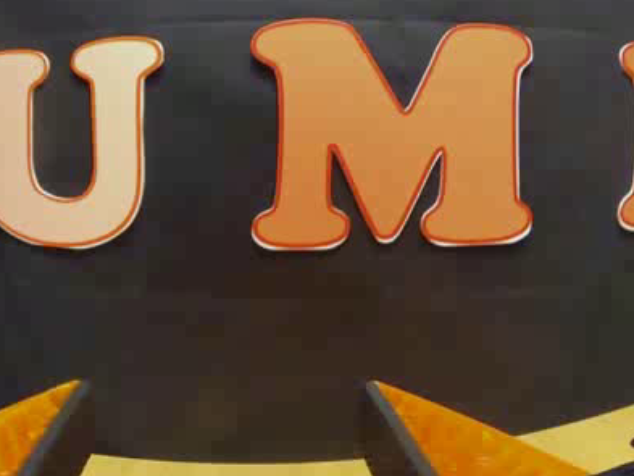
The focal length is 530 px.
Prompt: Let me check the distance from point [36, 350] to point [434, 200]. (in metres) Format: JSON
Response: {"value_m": 0.570}

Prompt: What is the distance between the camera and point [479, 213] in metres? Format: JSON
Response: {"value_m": 0.626}

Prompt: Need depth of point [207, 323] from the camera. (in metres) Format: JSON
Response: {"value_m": 0.647}

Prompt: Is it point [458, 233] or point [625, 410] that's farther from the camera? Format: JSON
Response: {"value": "point [625, 410]"}

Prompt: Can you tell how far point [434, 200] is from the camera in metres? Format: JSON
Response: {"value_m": 0.622}

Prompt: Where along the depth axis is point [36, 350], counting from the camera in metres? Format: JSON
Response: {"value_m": 0.618}

